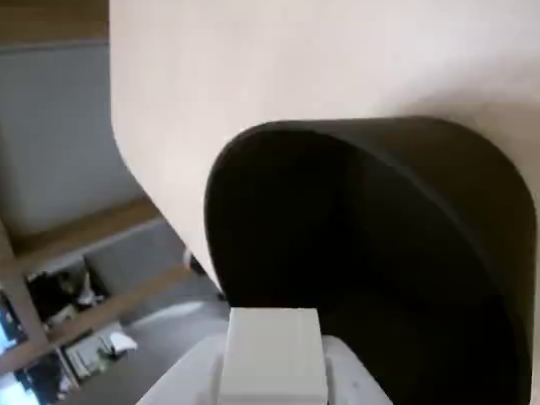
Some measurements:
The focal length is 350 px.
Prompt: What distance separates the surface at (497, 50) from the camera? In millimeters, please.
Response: Approximately 163 mm.

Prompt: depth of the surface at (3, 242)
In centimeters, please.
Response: Approximately 60.2 cm.

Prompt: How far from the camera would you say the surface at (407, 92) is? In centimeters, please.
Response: Approximately 19.1 cm.

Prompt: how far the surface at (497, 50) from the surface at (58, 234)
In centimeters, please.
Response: Approximately 76.5 cm.

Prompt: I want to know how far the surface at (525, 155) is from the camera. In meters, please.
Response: Approximately 0.167 m.

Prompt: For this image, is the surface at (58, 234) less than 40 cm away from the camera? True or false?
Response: False.

